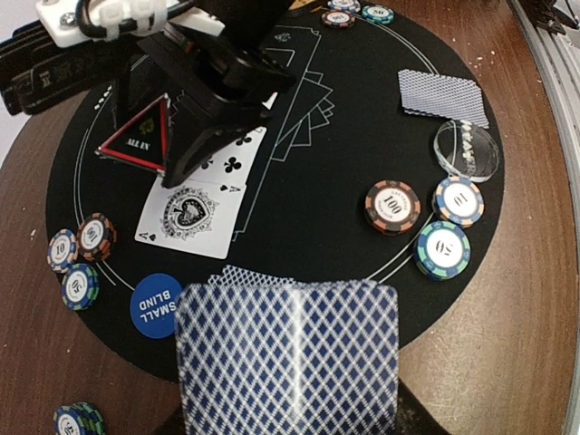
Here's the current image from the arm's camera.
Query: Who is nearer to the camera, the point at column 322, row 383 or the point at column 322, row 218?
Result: the point at column 322, row 383
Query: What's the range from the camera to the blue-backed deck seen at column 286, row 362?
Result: 6.2 cm
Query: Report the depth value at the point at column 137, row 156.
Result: 19.5 cm
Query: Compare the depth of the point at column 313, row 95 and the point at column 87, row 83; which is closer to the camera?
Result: the point at column 87, row 83
